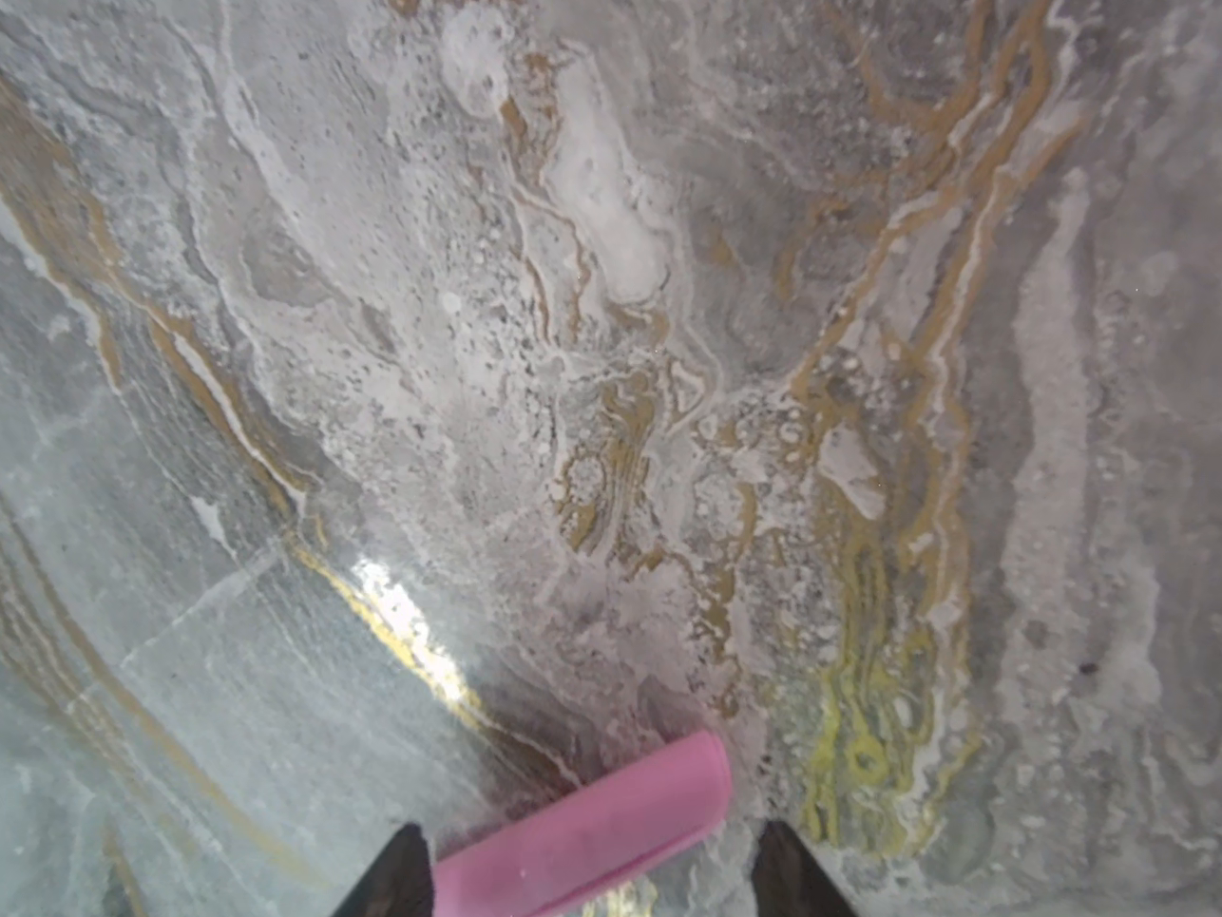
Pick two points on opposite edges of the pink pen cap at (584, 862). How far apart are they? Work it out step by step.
Actual span ≈ 1.7 cm
Edge pixels: (555, 804), (600, 894)
Apparent span = sqrt((600 - 555)^2 + (894 - 804)^2) = 101 px
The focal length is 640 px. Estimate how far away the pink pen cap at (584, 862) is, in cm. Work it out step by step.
Depth = focal length * actual span / apparent span = 640 * 1.7 / 101 = 10.8 cm
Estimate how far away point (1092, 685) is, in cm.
11.2
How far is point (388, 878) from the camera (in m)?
0.08
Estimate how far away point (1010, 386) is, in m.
0.11
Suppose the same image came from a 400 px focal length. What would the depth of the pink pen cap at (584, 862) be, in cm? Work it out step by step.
Depth = focal length * actual span / apparent span = 400 * 1.7 / 101 = 6.7 cm
